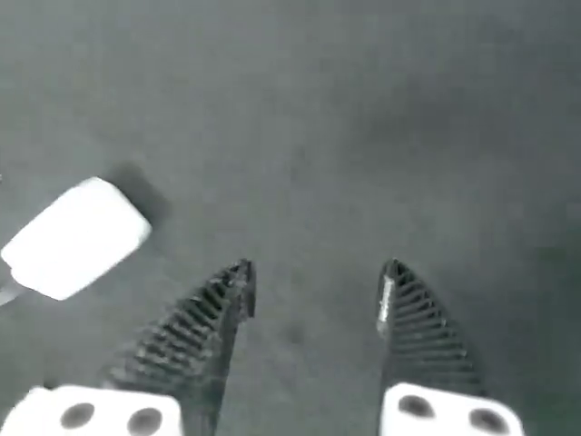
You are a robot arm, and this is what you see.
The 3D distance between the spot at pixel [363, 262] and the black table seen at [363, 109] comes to 66 mm.
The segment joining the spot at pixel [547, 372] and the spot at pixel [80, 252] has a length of 218 mm.
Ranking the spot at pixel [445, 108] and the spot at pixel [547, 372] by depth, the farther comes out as the spot at pixel [547, 372].
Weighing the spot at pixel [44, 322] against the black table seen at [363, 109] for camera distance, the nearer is the black table seen at [363, 109].
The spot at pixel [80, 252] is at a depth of 173 mm.
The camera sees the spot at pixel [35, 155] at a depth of 175 mm.
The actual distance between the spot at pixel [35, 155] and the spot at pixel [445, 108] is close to 171 mm.
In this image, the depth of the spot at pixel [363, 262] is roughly 181 mm.
